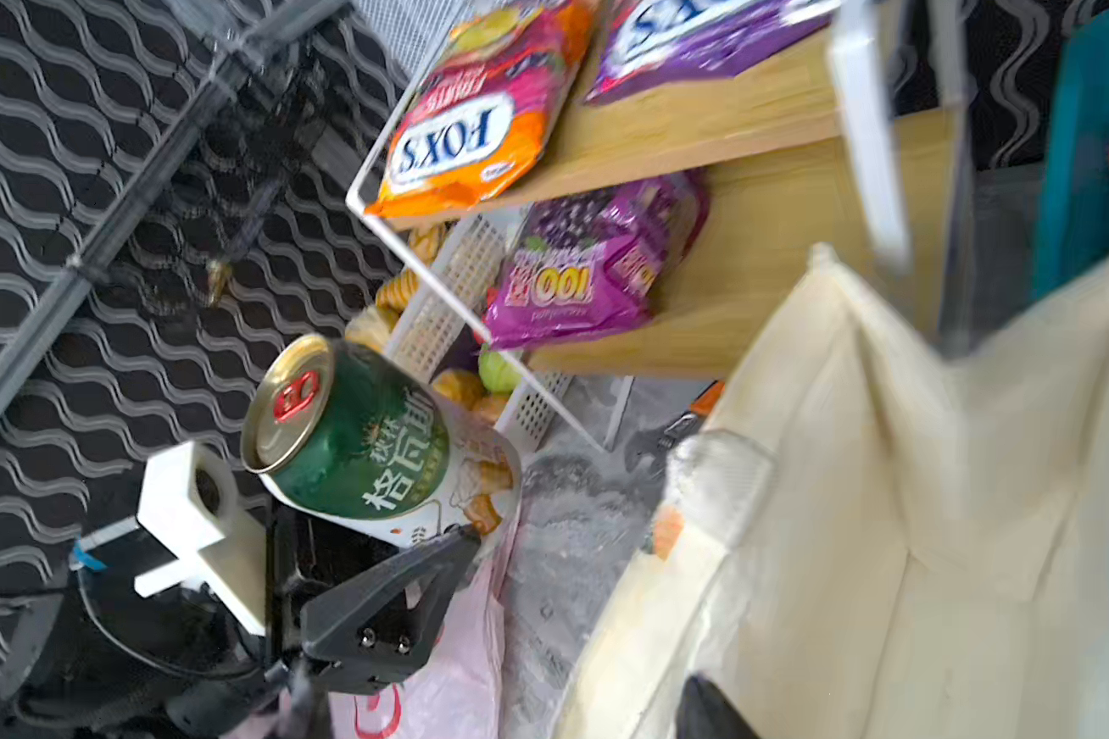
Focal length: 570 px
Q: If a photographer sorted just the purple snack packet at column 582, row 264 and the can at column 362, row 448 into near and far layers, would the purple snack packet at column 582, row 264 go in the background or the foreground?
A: the background
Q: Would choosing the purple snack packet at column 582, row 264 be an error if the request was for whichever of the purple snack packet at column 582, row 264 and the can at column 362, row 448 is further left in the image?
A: yes
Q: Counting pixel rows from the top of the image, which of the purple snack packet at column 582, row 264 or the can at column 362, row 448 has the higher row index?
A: the can
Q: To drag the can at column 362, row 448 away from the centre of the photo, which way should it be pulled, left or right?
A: left
